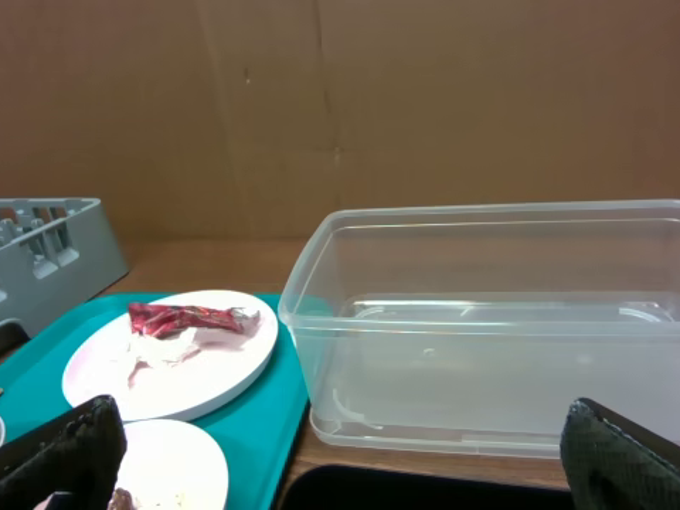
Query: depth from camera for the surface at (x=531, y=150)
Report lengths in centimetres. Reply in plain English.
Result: Measured from the camera, the surface at (x=531, y=150) is 54.9 cm away.
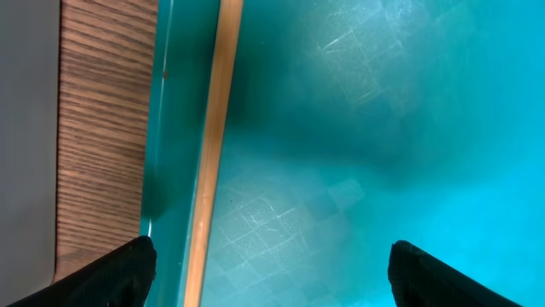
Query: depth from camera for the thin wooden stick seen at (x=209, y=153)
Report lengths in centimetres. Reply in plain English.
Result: Measured from the camera, the thin wooden stick seen at (x=209, y=153) is 11.6 cm away.
